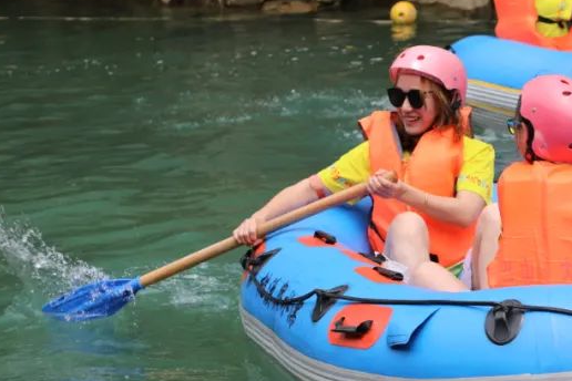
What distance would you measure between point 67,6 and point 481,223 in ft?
36.5

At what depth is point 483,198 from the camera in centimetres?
506

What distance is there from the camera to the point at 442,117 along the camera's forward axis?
513 cm

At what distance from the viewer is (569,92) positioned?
4382 mm

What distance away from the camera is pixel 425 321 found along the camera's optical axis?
4198mm

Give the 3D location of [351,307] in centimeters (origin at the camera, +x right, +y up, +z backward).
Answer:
(20, -35, -447)

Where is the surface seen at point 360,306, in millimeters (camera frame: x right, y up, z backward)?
(224, -347, -4440)

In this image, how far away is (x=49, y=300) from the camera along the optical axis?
5.86 m

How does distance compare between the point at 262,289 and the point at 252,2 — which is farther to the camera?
the point at 252,2

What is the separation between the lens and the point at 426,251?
16.3ft

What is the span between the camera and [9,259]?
6.35m

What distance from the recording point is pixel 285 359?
4.81 meters

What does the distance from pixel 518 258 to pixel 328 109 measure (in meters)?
5.06

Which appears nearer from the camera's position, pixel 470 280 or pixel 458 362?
pixel 458 362

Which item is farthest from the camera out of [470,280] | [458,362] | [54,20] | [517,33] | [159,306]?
[54,20]

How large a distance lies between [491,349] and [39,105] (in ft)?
20.7

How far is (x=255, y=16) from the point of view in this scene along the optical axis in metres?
14.1

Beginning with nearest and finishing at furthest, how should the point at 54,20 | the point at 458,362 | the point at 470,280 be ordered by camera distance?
the point at 458,362
the point at 470,280
the point at 54,20

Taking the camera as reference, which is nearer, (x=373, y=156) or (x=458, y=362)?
(x=458, y=362)

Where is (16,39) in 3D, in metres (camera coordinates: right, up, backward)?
(-2.31, 1.30, -12.96)

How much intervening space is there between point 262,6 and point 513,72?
249 inches

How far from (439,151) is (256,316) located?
84 cm

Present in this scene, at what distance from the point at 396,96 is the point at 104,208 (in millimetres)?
2440
